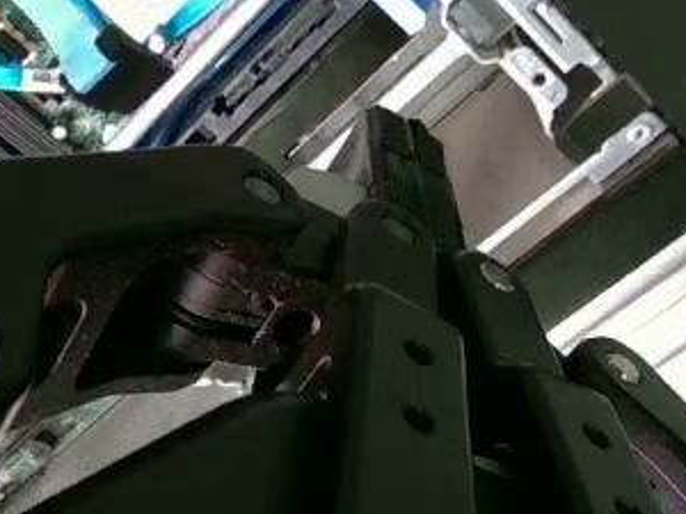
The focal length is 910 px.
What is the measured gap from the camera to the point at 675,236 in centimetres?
20.7

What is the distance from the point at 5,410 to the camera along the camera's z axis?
7.1 centimetres

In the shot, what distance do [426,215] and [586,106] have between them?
0.249 feet

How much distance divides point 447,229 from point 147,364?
0.05 meters

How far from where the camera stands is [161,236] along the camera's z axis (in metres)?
0.10

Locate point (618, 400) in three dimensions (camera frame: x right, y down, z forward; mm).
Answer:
(36, 19, 118)

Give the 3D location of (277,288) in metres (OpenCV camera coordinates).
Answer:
(-0.008, 0.004, 0.116)

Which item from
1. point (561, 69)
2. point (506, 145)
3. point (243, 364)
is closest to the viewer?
point (243, 364)

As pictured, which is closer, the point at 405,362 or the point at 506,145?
the point at 405,362

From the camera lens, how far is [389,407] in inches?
3.30

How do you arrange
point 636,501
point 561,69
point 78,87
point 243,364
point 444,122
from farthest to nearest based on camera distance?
1. point 444,122
2. point 561,69
3. point 78,87
4. point 243,364
5. point 636,501

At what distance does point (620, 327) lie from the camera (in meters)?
0.43

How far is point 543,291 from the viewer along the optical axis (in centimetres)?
21.6

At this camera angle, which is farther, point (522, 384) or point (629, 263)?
point (629, 263)

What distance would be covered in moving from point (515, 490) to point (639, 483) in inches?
0.49

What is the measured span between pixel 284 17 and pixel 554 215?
0.08 metres

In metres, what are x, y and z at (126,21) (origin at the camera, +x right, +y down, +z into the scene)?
(-0.084, -0.092, 0.350)

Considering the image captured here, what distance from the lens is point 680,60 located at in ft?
0.61

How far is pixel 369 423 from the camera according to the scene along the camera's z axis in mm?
80

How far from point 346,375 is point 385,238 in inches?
1.51

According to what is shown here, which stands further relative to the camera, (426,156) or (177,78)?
(177,78)

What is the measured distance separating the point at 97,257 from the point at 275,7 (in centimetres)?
13.0

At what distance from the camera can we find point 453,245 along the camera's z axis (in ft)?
0.45
